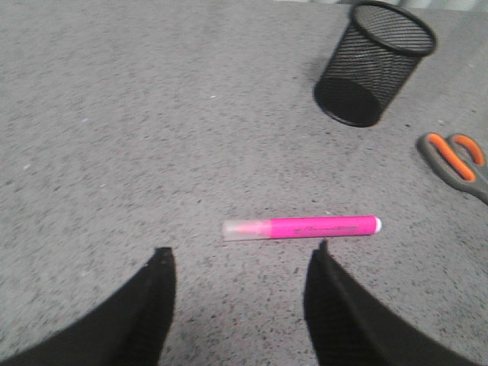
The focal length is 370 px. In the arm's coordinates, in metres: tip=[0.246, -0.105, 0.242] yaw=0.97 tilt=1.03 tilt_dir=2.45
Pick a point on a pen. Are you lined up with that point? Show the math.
Pen: at (329, 225)
Spot straight below the gripper: (197, 364)
Error right in the picture ≈ 0.094 m
Error up in the picture ≈ 0.101 m
Picture right, in the arm's axes = (cos(yaw), sin(yaw)) = (cos(0.97), sin(0.97)) = (0.565, 0.825)
Picture up, in the arm's axes = (-sin(yaw), cos(yaw)) = (-0.825, 0.565)
Move = error right × picture right + error up × picture up = 0.094 × (0.565, 0.825) + 0.101 × (-0.825, 0.565) = (-0.030, 0.135) m
Goal = tip + move = (0.246, -0.105) + (-0.030, 0.135) = (0.216, 0.030) m
Distance to move = √((-0.030)² + 0.135²) = 0.138 m
Lined up (within 0.02 m)? 0.138 ≥ 0.02, so no
